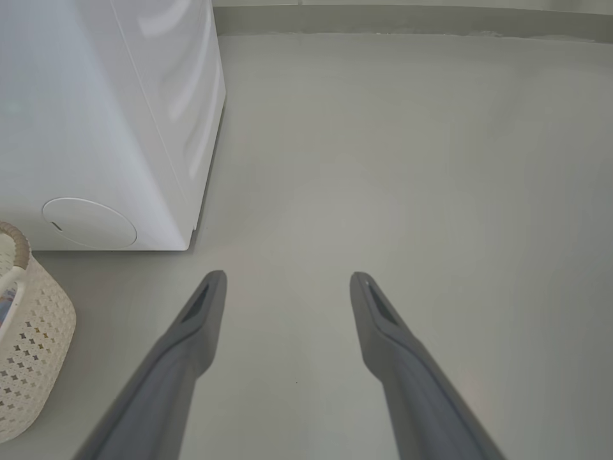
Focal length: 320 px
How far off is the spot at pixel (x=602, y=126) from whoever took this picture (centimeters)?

It's about 69.1 centimeters away.

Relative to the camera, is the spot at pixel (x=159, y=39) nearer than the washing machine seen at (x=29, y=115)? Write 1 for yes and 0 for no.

0

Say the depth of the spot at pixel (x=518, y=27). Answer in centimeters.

About 92.0 centimeters.

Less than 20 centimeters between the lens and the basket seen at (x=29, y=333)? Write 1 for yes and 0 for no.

0

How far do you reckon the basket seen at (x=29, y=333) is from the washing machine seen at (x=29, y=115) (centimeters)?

That's roughly 20.8 centimeters.

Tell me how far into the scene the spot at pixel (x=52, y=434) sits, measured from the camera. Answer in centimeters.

It's 29.5 centimeters away.

